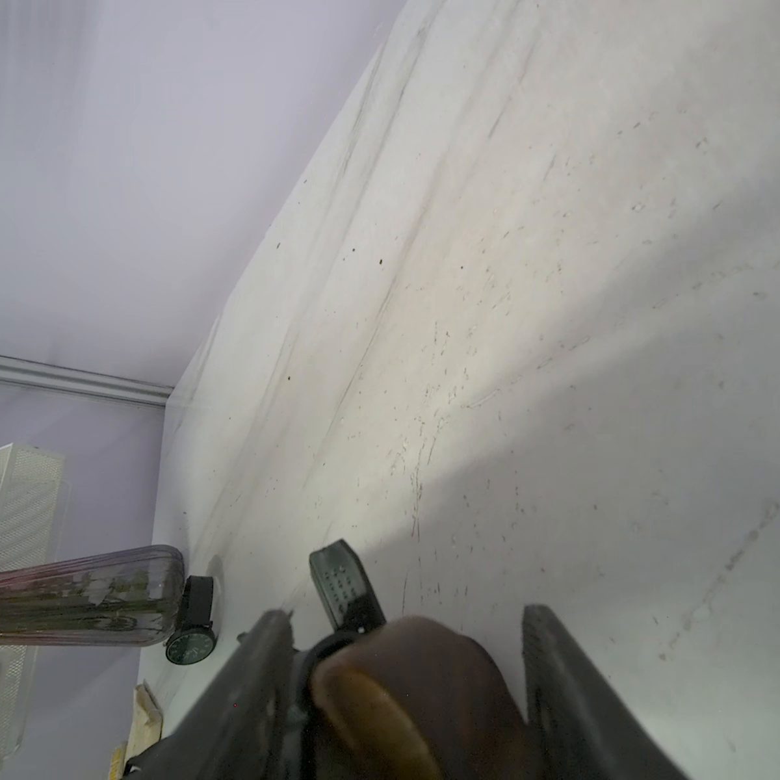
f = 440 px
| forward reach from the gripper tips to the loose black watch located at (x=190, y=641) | 7.5 inches |
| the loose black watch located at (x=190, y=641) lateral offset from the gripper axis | left: 7.7 inches |
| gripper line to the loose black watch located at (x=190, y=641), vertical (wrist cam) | down: 11.2 inches |
